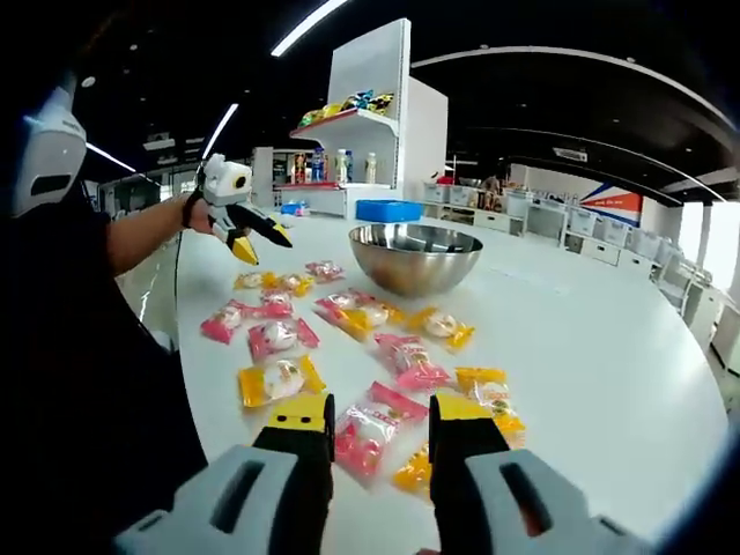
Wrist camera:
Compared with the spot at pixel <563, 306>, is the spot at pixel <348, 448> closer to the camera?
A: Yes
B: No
A
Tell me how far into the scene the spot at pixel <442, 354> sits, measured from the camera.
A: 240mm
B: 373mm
A
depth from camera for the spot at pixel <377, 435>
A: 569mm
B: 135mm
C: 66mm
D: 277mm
B
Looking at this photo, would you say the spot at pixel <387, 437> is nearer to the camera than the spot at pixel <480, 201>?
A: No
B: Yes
B
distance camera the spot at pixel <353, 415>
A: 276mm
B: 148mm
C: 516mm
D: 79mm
B
